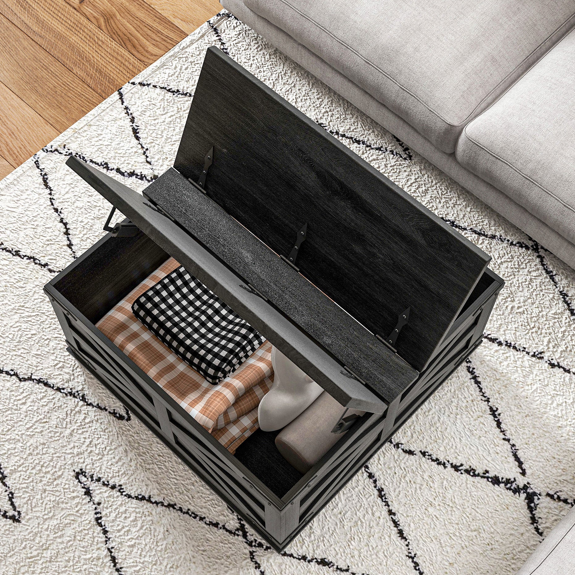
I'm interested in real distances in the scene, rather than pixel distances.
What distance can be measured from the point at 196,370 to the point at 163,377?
8cm

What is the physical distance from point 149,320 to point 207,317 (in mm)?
134

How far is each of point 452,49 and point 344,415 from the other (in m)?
1.04

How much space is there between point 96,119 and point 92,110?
0.05m

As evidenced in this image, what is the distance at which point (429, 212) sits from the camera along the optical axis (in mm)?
1322

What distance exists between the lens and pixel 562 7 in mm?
2033

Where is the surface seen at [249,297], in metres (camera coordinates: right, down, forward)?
(-0.07, 0.02, 1.37)

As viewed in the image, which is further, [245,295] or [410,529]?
[410,529]

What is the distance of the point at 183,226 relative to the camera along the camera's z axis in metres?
1.56

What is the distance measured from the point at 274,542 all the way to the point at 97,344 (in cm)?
59

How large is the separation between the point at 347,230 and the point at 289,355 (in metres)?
0.31

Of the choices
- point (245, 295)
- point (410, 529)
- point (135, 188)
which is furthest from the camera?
point (135, 188)

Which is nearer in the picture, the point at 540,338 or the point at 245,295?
the point at 245,295

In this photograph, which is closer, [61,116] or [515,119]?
[515,119]

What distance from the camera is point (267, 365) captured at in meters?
1.69

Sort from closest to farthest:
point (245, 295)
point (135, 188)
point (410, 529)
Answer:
1. point (245, 295)
2. point (410, 529)
3. point (135, 188)

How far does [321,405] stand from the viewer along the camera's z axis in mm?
1591

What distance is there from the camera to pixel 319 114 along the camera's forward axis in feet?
7.58

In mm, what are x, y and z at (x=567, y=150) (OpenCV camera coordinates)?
(690, -337, 1818)

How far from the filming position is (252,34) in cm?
246

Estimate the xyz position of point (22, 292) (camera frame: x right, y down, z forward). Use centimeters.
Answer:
(-73, 1, 201)

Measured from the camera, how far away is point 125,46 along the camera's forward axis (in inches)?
97.5

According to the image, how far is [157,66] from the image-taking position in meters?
2.40
